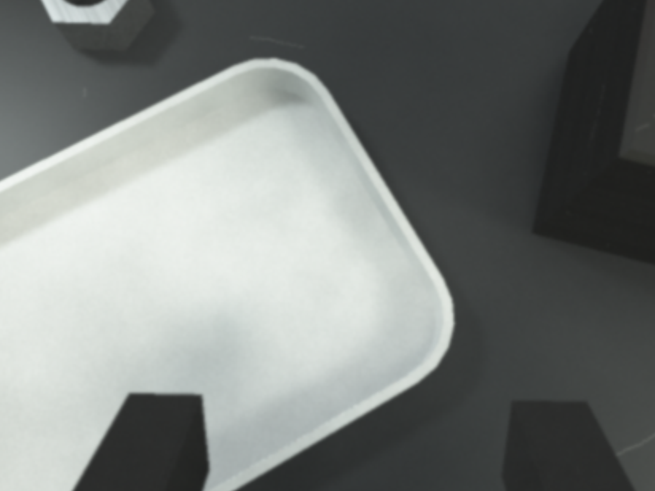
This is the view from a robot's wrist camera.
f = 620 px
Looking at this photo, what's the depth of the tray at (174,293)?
162 millimetres
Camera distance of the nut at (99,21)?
170 millimetres
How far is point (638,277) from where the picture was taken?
164 millimetres
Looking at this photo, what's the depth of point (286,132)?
172 millimetres
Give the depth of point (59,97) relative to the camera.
179 millimetres
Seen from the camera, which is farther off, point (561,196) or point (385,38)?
point (385,38)
